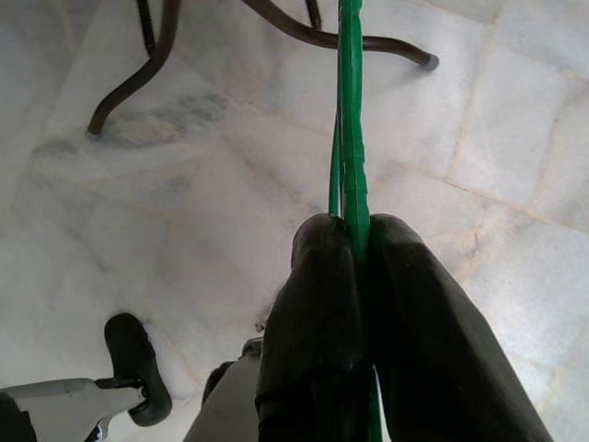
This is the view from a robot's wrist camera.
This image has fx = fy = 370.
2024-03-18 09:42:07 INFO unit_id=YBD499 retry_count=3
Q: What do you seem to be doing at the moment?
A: I seem to be gripping a long green strip and holding it above the floor.
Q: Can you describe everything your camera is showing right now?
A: I'm looking down at a pale stone floor with my two dark gripper fingers closed around a long green strip. Curved brown metal legs of some furniture stand at the top of the view. At the lower left there is a dark shoe-like shape and a light-coloured part beside it.
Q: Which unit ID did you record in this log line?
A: The unit ID in the log line is YBD499.
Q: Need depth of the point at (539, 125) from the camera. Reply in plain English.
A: Roughly 63.0cm from the viewpoint.
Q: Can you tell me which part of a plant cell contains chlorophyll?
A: The chloroplasts
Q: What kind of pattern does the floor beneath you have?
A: Marble-like veins and grey patches
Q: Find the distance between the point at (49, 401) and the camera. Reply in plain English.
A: Estimated at 39.9cm.
